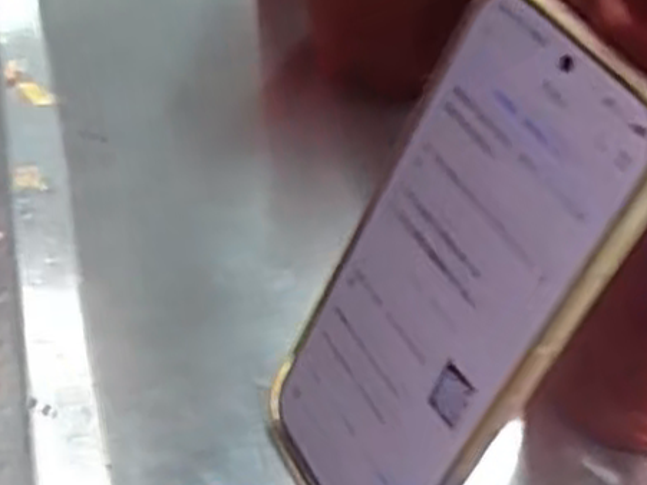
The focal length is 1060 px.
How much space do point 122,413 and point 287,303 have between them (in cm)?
7.5

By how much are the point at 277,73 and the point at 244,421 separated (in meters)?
0.20

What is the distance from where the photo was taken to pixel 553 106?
256mm

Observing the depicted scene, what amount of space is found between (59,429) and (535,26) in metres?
0.20

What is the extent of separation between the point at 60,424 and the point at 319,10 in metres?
0.22

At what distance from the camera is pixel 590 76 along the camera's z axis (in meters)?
0.25

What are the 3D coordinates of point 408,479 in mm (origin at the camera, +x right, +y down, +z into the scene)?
(23, 66, 292)

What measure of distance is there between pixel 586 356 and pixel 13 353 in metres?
0.19

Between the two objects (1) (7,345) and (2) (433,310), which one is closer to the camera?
(2) (433,310)

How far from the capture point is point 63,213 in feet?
1.42

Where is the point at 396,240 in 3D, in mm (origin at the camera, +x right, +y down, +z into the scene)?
(21, -1, 300)

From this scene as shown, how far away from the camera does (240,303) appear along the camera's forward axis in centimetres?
40.2

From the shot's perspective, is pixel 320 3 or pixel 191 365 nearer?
pixel 191 365

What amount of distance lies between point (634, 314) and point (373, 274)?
0.08 meters

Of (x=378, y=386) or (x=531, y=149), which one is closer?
(x=531, y=149)

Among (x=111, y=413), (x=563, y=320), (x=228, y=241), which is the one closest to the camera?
(x=563, y=320)

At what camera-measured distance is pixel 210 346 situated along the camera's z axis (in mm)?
381

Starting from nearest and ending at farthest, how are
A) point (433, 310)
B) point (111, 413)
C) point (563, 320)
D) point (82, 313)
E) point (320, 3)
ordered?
point (563, 320) < point (433, 310) < point (111, 413) < point (82, 313) < point (320, 3)

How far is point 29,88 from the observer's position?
0.47 metres

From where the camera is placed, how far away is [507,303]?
0.27m

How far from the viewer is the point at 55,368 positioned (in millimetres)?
367

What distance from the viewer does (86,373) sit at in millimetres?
367

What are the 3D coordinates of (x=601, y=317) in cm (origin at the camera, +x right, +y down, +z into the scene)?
(8.2, 2.2, 30.7)
